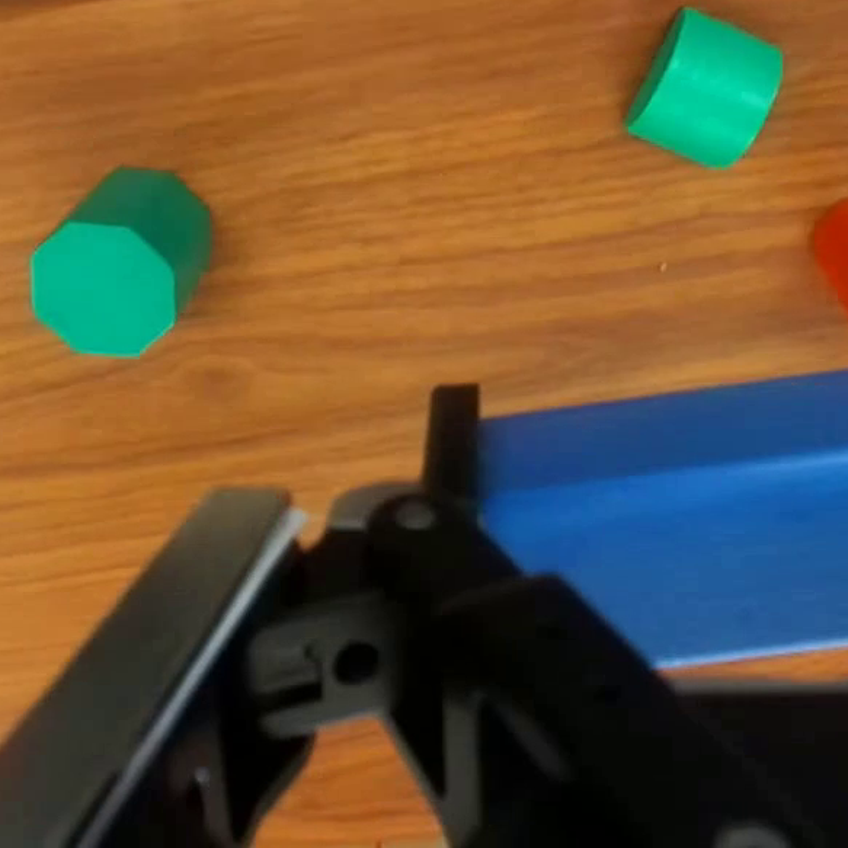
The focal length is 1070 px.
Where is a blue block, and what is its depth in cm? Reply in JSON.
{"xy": [728, 508], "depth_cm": 13.6}
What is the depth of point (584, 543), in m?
0.14
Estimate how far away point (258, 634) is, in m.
0.10
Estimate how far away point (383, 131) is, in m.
0.30
